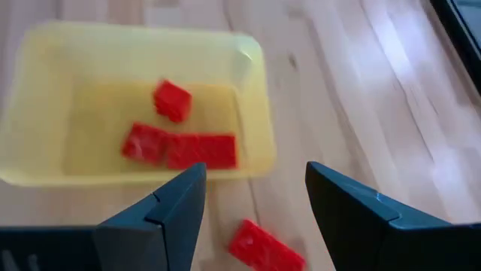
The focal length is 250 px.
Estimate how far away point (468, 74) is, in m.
0.358
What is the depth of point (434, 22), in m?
0.384
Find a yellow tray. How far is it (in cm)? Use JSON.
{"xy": [92, 67], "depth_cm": 23.3}
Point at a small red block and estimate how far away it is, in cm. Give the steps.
Position in the image: (144, 147)
Endpoints: (127, 137), (164, 150)
Size in the image = √((164 − 127)² + (150 − 137)²) = 39 px
Actual size ≈ 3.5 cm
Depth = focal length × actual size / size in the image = 250 × 3.5 / 39 = 22.4 cm
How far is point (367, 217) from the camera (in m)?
0.068
